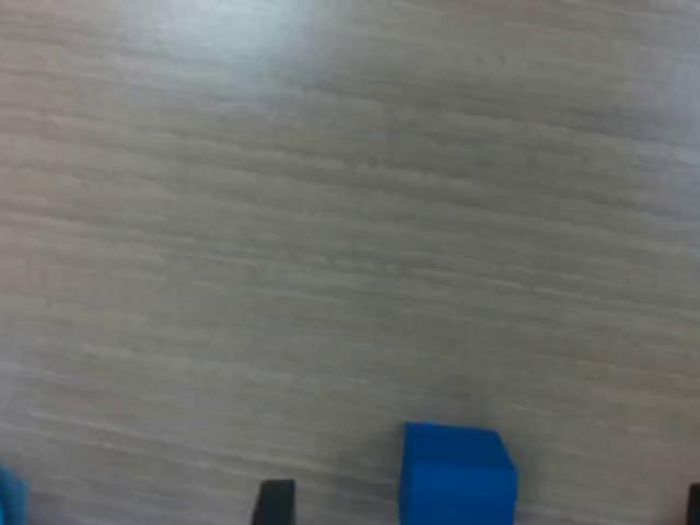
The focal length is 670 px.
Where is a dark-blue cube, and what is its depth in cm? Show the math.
Position in the image: (457, 475)
Endpoints: (401, 474), (516, 474)
Span in pixels = 516 - 401 = 115 px
Physical span ~ 2.9 cm
Depth = focal length * physical span / span in pixels = 670 * 2.9 / 115 = 16.9 cm
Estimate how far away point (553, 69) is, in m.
0.17
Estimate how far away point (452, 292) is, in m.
0.18
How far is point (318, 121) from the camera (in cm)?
17.6
